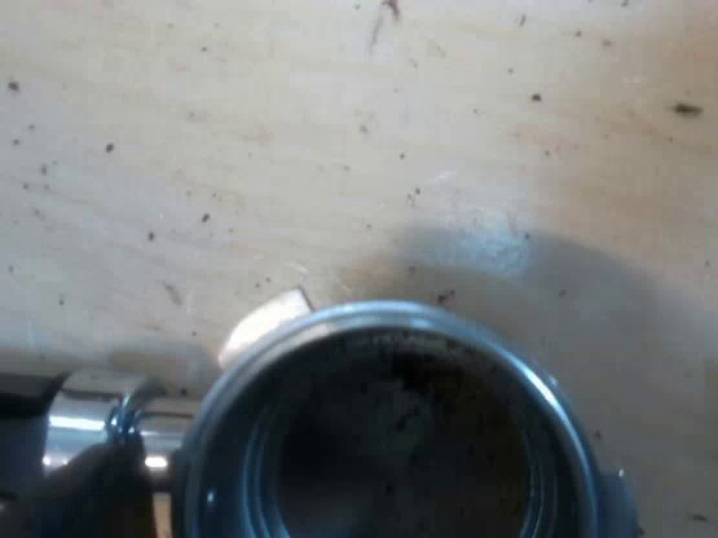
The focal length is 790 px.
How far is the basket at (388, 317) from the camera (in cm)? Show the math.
Actual span ~ 5.6 cm
Edge pixels: (175, 461), (597, 461)
Apparent span = 597 - 175 = 422 px
Depth = focal length * actual span / apparent span = 790 * 5.6 / 422 = 10.5 cm
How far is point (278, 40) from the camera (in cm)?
14.1
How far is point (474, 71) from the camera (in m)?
0.136
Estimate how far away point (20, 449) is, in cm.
13.4
